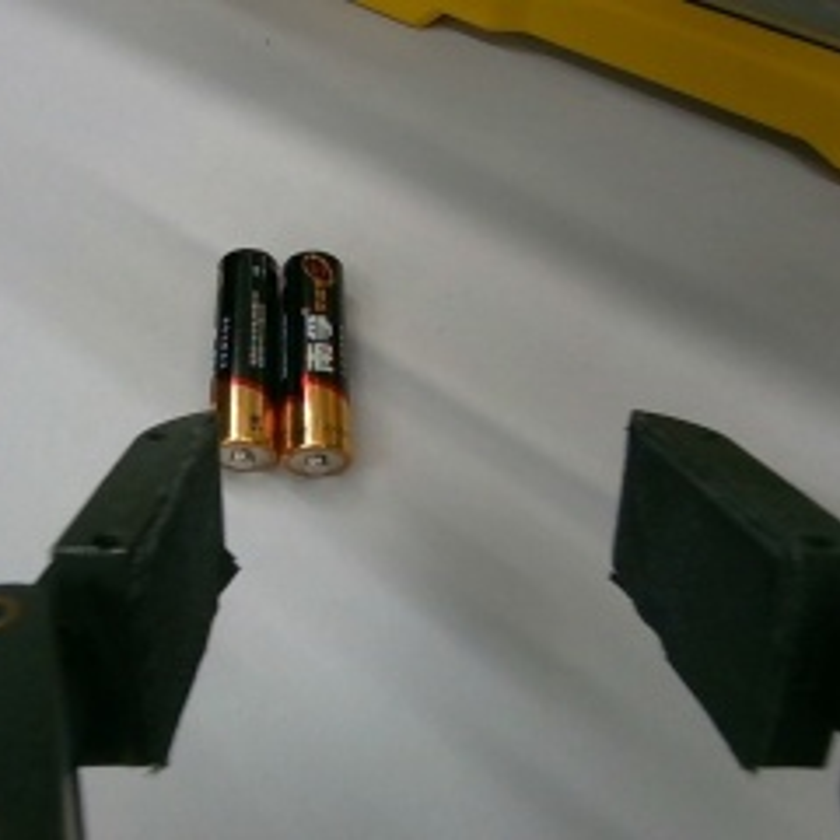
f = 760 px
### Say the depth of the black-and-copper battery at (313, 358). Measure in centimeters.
15

